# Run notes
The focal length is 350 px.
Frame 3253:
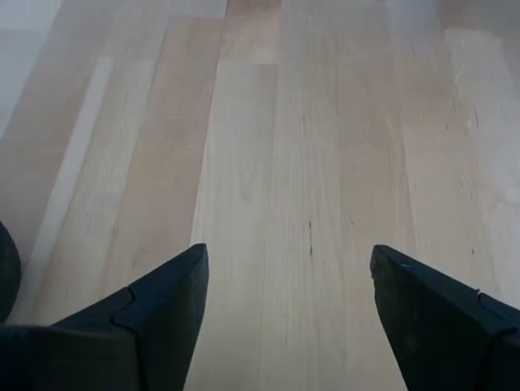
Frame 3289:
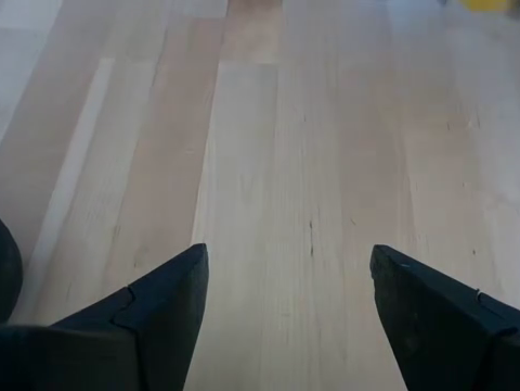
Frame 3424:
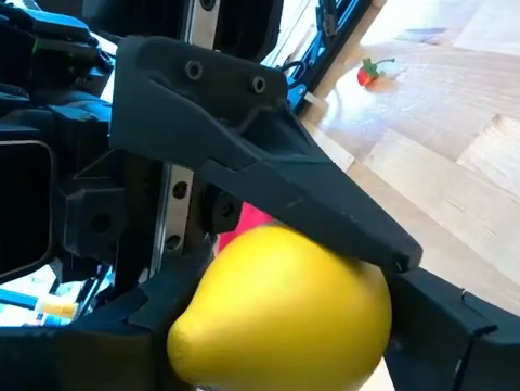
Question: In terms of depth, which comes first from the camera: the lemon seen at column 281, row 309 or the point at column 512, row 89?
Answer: the lemon seen at column 281, row 309

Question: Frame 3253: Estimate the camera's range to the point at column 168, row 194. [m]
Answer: 0.229 metres

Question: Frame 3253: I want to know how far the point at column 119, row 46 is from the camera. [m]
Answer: 0.281 metres

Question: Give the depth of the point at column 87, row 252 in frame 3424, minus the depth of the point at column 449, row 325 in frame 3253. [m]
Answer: 0.045 metres

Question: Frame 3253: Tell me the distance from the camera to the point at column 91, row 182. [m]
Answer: 0.230 metres

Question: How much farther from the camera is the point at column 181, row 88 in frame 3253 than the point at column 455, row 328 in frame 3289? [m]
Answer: 0.200 metres

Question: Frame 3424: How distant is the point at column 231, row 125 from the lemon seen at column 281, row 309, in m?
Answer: 0.060 metres

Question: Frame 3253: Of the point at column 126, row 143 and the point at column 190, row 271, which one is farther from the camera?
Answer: the point at column 126, row 143

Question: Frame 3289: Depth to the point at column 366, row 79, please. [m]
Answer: 0.276 metres

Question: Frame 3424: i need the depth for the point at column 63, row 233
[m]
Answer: 0.111 metres

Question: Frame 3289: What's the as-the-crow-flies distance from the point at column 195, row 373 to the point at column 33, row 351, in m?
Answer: 0.171 metres

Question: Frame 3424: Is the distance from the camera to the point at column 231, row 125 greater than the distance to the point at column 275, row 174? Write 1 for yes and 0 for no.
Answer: 1

